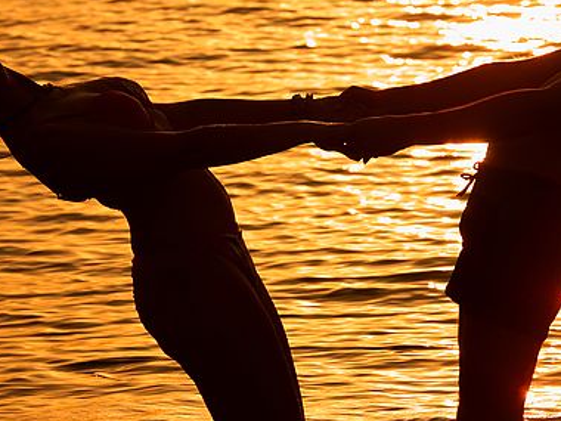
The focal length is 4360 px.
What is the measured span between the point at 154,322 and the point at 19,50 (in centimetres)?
2238

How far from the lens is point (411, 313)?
77.6ft

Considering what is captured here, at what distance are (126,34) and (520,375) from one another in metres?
23.4

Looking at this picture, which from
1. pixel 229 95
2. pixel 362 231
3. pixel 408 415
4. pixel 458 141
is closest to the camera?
pixel 458 141

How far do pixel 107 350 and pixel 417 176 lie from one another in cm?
802

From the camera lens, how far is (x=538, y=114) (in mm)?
15516

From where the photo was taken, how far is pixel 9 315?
959 inches

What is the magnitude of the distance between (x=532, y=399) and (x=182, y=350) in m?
3.84

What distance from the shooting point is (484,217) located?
16.1 m

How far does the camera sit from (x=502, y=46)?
3720 cm

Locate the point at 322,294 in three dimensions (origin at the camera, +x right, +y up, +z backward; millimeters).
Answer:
(238, -477, -24687)

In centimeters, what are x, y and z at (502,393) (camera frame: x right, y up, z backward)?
(87, -71, -1697)

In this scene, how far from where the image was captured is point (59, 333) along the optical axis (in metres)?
23.6

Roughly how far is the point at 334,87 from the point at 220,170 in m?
3.58

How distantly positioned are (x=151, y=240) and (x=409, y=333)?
21.5 feet

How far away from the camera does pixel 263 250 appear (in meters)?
26.8

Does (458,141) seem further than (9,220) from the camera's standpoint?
No

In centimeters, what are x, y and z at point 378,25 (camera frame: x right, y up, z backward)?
(90, 170, -4019)

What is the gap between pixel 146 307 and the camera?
54.5 ft

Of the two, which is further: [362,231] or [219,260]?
[362,231]

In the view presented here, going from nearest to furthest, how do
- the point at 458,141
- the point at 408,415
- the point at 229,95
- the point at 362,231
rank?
the point at 458,141 < the point at 408,415 < the point at 362,231 < the point at 229,95

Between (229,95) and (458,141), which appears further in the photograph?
(229,95)

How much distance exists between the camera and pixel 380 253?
26.4m
